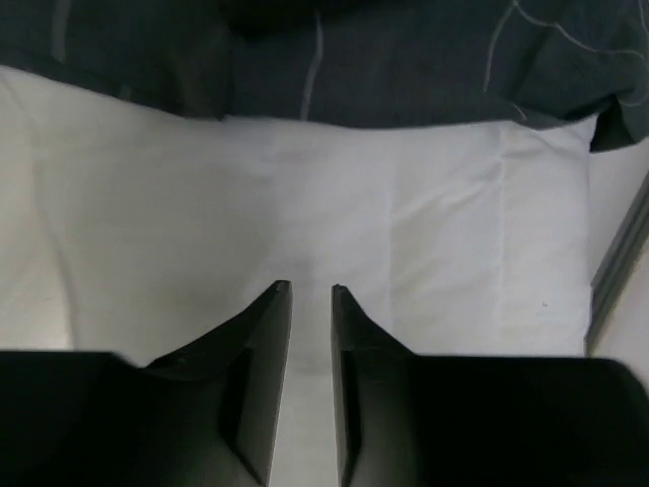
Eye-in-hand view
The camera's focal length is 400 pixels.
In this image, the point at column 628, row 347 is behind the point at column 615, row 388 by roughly 40.2 centimeters.
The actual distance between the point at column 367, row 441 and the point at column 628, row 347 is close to 50.2 centimeters.
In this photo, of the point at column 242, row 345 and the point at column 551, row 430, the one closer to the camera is the point at column 551, row 430.
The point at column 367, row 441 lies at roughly 6.2 centimeters from the camera.
